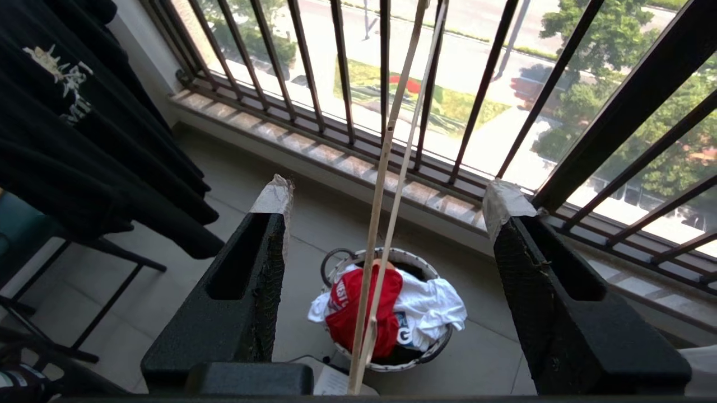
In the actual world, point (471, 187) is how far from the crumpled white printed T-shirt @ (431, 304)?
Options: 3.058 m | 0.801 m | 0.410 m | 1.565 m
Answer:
0.410 m
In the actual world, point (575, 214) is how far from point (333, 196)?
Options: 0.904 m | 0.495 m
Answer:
0.904 m
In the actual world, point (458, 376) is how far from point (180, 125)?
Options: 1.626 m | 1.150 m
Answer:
1.626 m
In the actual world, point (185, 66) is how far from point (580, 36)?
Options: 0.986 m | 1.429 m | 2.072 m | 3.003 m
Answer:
1.429 m
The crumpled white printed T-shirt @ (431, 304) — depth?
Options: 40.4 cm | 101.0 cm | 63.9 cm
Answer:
101.0 cm
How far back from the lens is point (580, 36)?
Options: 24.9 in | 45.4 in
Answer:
24.9 in
